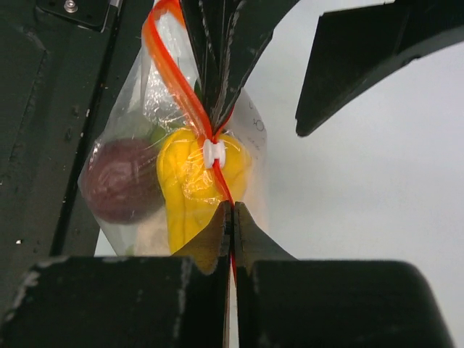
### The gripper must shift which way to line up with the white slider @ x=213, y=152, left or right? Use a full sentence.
To center on the white slider @ x=213, y=152, the arm must translate left.

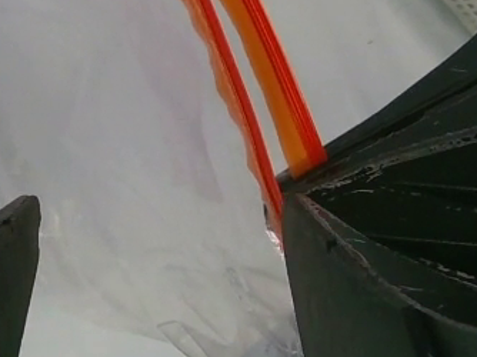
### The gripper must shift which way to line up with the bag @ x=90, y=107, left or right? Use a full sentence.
To center on the bag @ x=90, y=107, the arm must translate left.

